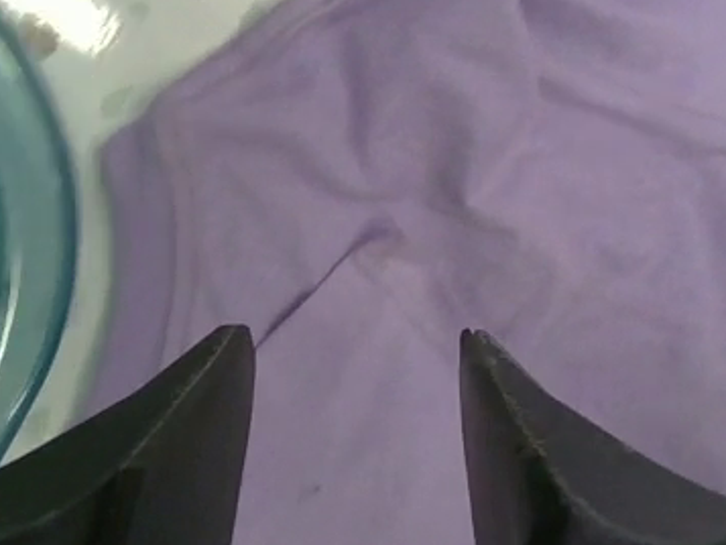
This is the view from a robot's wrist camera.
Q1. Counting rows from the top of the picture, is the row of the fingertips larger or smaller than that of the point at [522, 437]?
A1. Smaller

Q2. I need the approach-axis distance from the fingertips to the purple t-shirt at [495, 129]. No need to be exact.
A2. 0.12 metres

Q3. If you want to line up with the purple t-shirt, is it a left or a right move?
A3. Right

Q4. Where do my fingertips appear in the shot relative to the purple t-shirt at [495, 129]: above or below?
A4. Below

